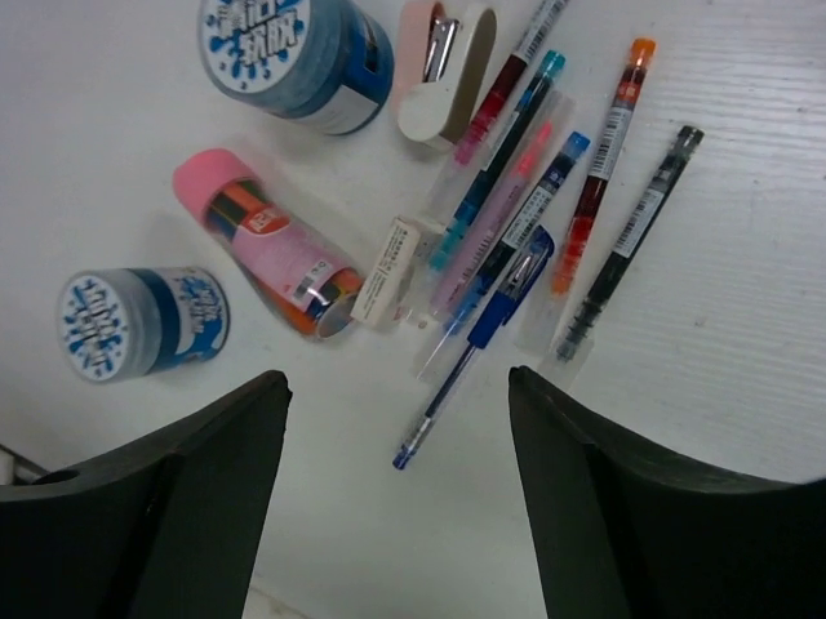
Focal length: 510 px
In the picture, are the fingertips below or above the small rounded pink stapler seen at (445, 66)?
below

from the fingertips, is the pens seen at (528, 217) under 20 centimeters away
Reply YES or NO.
YES

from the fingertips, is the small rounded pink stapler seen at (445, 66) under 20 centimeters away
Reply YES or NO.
YES

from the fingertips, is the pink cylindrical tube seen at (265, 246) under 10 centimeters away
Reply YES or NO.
NO

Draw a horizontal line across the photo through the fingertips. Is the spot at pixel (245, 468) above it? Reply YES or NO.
NO

